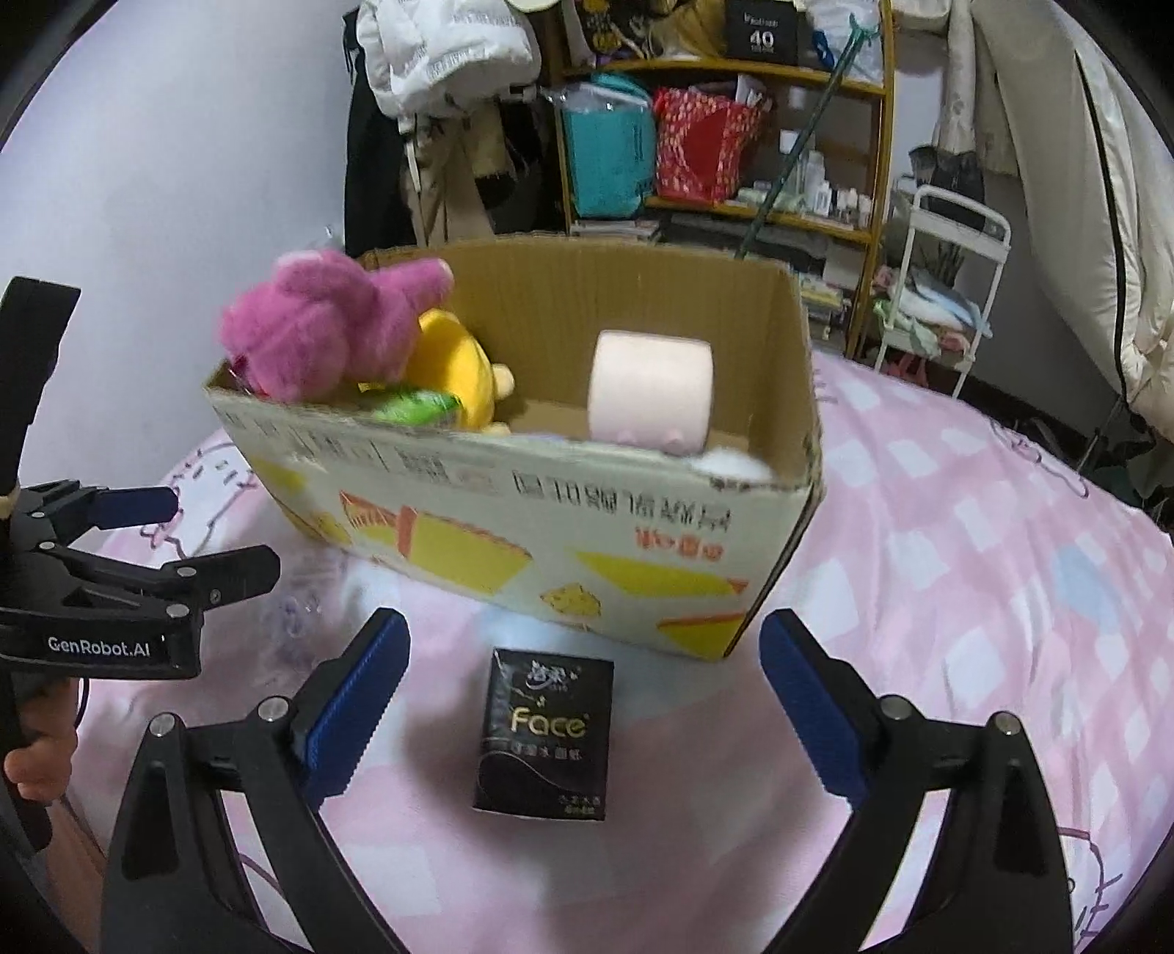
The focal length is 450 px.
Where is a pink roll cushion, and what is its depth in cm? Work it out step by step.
Position in the image: (650, 388)
Edge pixels: (589, 385), (712, 401)
Span in the image = √((712 - 589)² + (401 - 385)²) = 124 px
Physical span ≈ 5.1 cm
Distance from the camera = focal length · physical span / span in the image = 450 · 5.1 / 124 = 18.5 cm
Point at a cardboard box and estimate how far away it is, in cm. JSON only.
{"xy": [557, 543], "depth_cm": 13.5}
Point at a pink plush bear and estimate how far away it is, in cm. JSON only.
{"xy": [322, 330], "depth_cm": 14.0}
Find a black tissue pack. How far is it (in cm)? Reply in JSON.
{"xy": [545, 734], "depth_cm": 14.2}
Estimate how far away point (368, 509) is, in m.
0.163
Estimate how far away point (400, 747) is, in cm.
15.3
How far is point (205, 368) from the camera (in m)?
0.788
